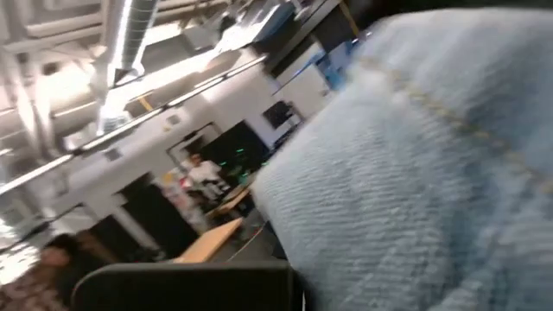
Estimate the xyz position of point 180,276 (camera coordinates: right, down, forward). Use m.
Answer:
(-0.013, 0.015, 0.036)

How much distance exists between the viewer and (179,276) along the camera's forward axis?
36mm

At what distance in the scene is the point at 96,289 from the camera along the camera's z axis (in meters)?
0.037

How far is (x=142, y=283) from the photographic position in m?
0.036

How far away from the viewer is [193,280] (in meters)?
0.036

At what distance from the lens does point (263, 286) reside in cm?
3.7

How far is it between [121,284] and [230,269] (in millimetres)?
14

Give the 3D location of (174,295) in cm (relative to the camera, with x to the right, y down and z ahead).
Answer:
(-1.4, 1.8, 3.7)

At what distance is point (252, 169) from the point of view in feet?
12.344

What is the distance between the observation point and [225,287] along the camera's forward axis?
3.7 centimetres

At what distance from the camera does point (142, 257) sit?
3.135 meters

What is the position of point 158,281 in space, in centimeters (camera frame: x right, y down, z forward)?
(-1.6, 1.6, 3.6)

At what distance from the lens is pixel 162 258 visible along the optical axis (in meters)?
3.227
